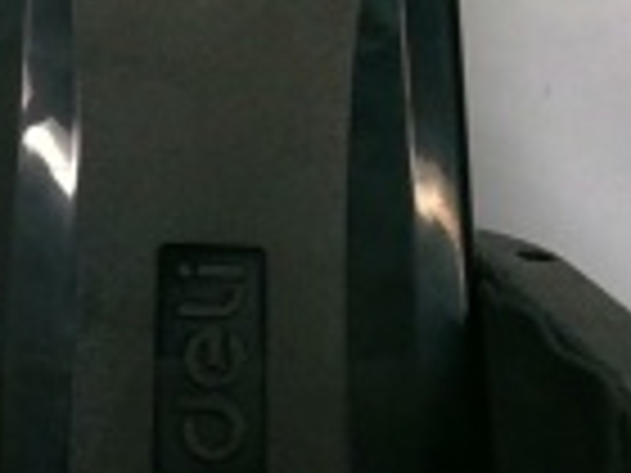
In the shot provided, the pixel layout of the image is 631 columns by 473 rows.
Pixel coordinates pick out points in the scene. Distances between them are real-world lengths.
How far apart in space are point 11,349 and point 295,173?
0.090ft

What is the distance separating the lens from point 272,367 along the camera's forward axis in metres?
0.08

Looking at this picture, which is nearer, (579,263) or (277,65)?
(277,65)

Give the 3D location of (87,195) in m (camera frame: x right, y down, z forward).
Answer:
(-0.019, -0.003, 0.079)

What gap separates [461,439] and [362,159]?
2.4 cm

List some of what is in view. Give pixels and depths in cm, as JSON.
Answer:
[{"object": "black eraser block", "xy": [214, 218], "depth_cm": 8.1}]

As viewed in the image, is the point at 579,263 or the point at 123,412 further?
the point at 579,263

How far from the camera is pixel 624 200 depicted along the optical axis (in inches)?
5.07

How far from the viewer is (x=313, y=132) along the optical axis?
0.275ft

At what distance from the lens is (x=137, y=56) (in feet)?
0.27

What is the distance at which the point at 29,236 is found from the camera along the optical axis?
77 mm

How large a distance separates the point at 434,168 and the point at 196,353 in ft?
0.08

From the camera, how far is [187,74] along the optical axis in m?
0.08

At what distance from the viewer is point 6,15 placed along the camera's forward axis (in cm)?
8.1

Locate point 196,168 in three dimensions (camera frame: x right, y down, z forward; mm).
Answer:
(-10, -6, 81)

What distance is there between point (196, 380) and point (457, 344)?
0.02m

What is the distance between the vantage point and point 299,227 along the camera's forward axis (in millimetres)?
82
